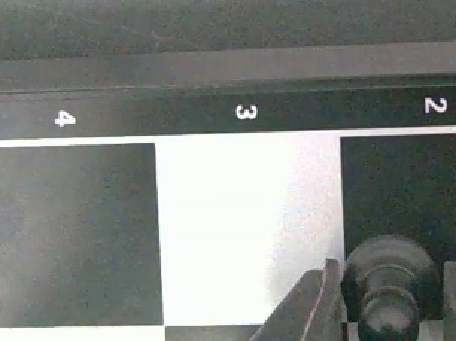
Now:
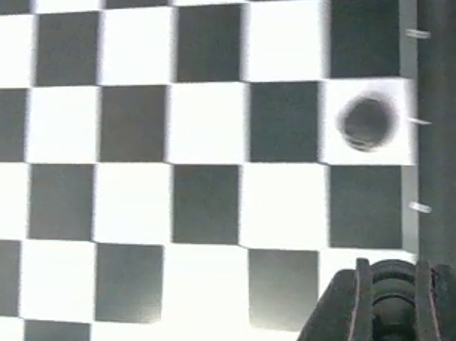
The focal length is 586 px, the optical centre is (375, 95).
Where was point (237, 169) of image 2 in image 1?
out of view
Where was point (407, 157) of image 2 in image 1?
out of view
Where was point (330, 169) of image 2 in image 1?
out of view
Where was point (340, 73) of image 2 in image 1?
out of view
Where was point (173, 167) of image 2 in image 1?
out of view
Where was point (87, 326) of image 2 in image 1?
out of view
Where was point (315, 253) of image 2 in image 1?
out of view
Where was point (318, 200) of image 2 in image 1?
out of view
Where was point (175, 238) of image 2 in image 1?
out of view
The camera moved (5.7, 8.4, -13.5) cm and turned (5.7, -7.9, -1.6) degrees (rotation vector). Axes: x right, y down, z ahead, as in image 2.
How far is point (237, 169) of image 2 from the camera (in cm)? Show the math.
Same point in image 1: out of view, so can't triangulate
Depth: about 22.3 cm
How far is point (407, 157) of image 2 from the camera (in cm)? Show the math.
Same point in image 1: out of view, so can't triangulate
Depth: about 21.2 cm
